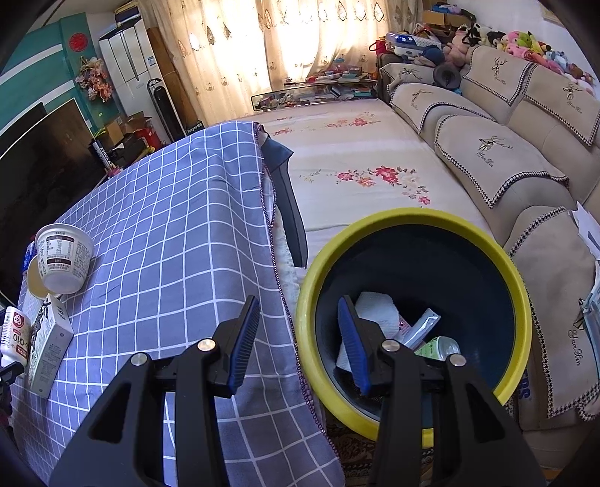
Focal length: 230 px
Guess how far the yellow-rimmed bin at (413, 225) is from the lens. Reply in plain English. Answer: 23.3 centimeters, roughly.
Which of the flowered rug at (356, 150) and pixel (341, 408) is at the front, depth-wise? Reply in plain English. Answer: Pixel (341, 408) is closer.
camera to pixel (266, 79) distance pls
Reply in plain English. Answer: About 205.9 centimeters from the camera.
Please report the distance between the lens and pixel (384, 140). Reply in plain English. Answer: It's about 126.2 centimeters away.
Q: distance between the yellow-rimmed bin at (413, 225) and pixel (327, 289)? Reply in plain English. Answer: roughly 11.9 centimeters
For this image, determine the depth of pixel (327, 289). Reply in plain English. Answer: 22.3 centimeters from the camera.
Give me the direct distance from the flowered rug at (356, 150) to pixel (441, 223). Reply in plain English. Answer: I'd say 115.1 centimeters.
Depth reading at pixel (405, 224)? Reply in plain English. Answer: That's 23.4 centimeters.
